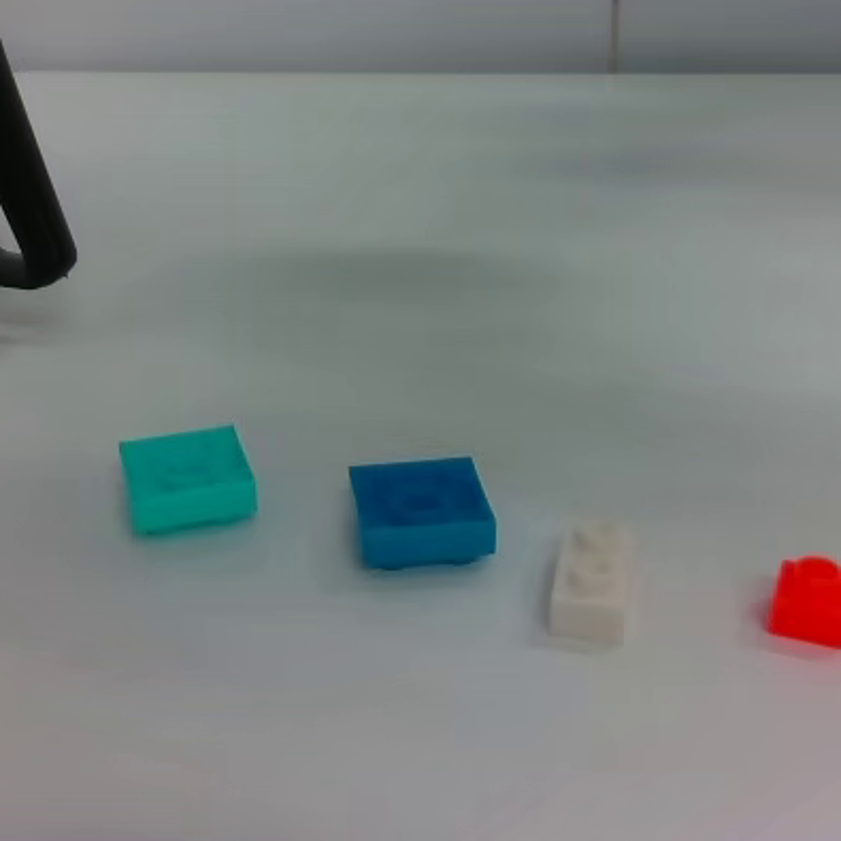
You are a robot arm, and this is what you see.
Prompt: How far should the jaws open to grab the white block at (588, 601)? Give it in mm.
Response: Just about 15 millimeters.

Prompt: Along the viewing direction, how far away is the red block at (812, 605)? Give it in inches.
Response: The depth is 10.9 inches.

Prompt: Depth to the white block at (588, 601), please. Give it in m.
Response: It's about 0.278 meters away.

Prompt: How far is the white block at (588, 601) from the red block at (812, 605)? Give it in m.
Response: Around 0.046 meters.

